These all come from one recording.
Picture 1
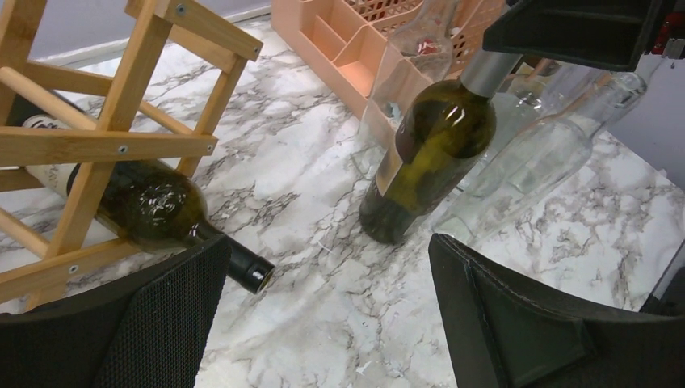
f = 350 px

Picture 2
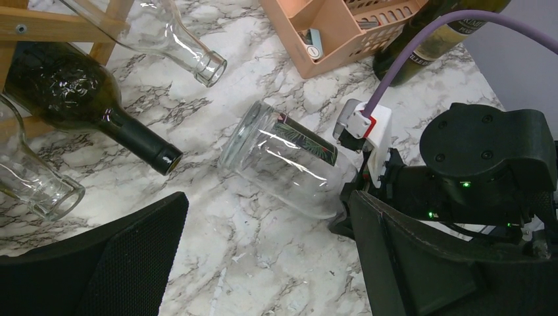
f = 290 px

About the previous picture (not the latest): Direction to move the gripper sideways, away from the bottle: left.
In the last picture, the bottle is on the left.
